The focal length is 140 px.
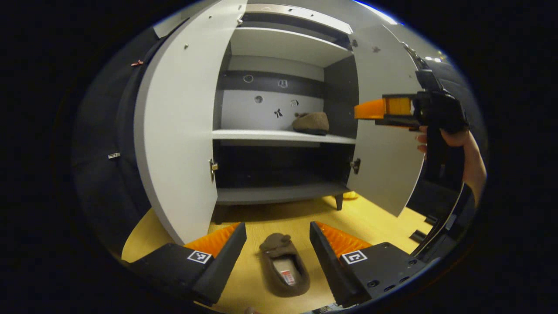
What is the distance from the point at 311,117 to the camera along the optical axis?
424 millimetres

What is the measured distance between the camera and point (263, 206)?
0.529 metres

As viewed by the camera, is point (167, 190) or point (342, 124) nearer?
point (167, 190)

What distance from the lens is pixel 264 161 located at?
64.4 centimetres

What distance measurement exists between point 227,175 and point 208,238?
442 mm

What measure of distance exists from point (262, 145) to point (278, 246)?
0.471 meters

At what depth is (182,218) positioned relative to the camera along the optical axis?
0.137m

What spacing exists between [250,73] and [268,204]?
0.665 metres

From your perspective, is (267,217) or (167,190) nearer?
(167,190)

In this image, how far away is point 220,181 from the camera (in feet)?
1.504

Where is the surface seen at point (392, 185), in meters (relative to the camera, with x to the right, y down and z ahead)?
(0.308, 0.081, 0.282)

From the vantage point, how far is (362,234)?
1.158 feet

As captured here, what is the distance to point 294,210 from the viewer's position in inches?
20.28

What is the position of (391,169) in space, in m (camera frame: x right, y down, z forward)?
(0.307, 0.033, 0.290)

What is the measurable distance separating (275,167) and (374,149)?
1.428ft

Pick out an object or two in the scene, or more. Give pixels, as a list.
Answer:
- open grey shoe cabinet [283, 48]

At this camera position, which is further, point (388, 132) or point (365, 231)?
point (365, 231)

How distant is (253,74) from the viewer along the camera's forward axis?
0.522 meters
